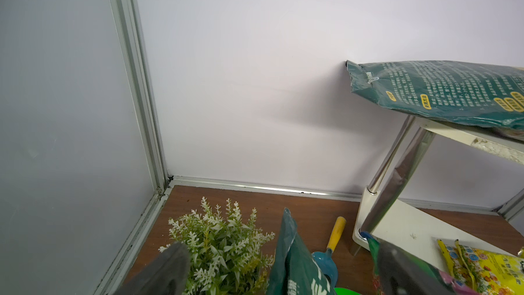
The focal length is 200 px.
Measured from the fingertips, the trowel is 0.403 m away.
Measured from the fingertips, the plant is 0.197 m away.
